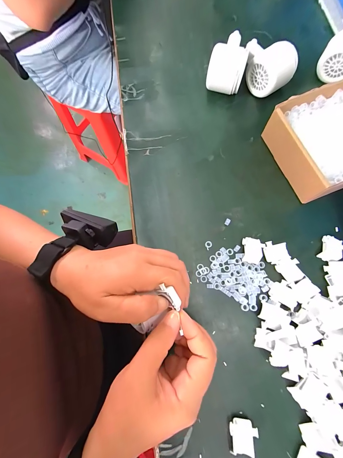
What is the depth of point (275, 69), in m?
0.30
